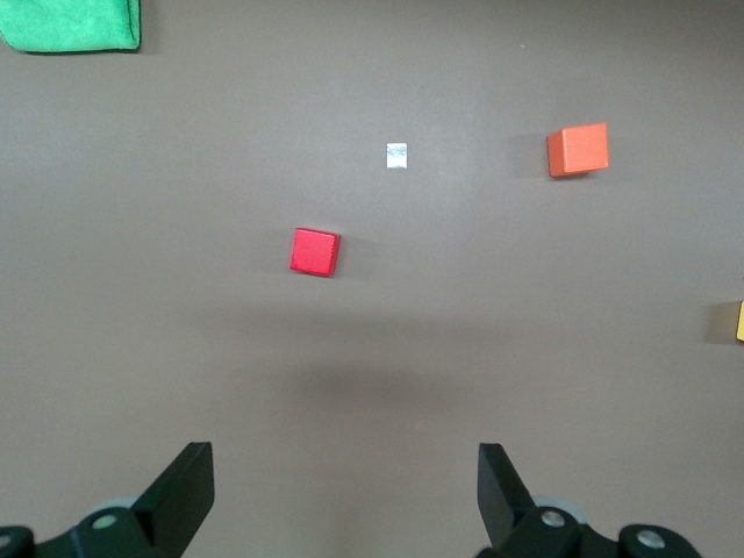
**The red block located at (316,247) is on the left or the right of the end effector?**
Confirmed: left.

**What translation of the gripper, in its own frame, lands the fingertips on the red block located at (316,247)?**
It's 5.8 centimetres to the left, 7.3 centimetres up and 36.5 centimetres forward.

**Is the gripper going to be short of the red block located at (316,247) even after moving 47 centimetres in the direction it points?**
No.

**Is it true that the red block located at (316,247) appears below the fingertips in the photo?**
No.

